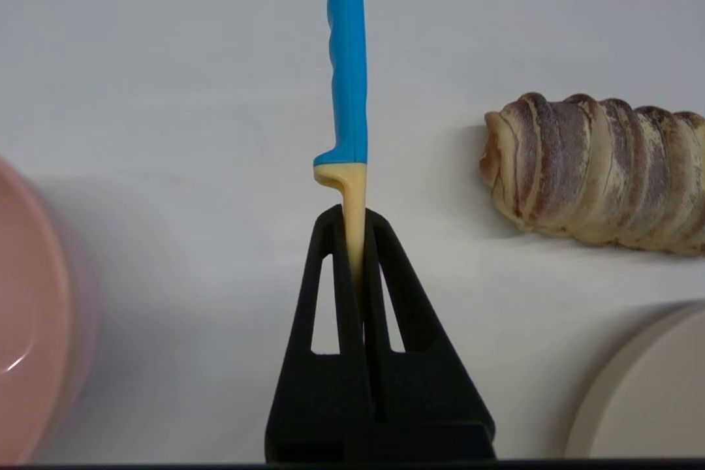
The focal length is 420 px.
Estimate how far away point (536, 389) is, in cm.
21.3
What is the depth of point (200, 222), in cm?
21.4
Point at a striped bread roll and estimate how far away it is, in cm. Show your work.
Pixel: (607, 175)
Endpoints: (602, 244), (618, 99)
Span in the image = √((618 - 602)² + (244 - 99)²) = 146 px
Physical span ≈ 7.1 cm
Distance from the camera = focal length · physical span / span in the image = 420 · 7.1 / 146 = 20.4 cm
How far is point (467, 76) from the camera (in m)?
0.24
